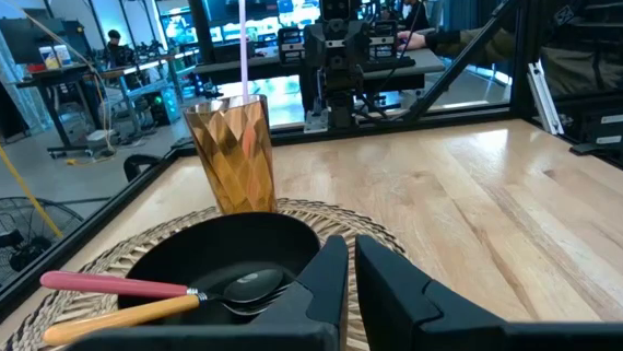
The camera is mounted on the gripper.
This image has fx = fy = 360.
[INFO] 3D distance between the spot at (467, 11) and the spot at (120, 85): 460.3 cm
[INFO] farther from camera (the spot at (231, 275) vs the spot at (467, 11)): the spot at (467, 11)
[INFO] depth at the spot at (96, 23): 446.4 cm
[INFO] depth to the spot at (618, 84): 73.4 cm
[INFO] the spot at (317, 54) camera depth: 52.9 cm
[INFO] depth to the spot at (120, 85): 452.3 cm
[INFO] the spot at (522, 94) camera distance: 68.8 cm
